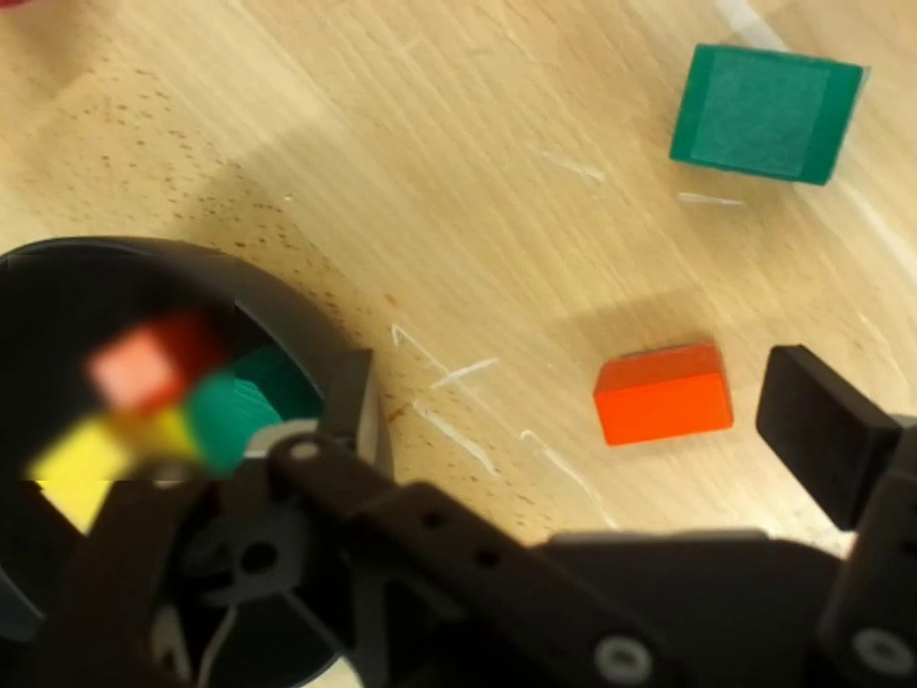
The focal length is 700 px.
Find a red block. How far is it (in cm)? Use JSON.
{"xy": [147, 369], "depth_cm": 25.2}
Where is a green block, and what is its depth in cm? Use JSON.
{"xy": [767, 106], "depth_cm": 17.3}
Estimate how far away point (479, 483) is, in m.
0.268
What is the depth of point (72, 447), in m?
0.278
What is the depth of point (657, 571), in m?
0.088
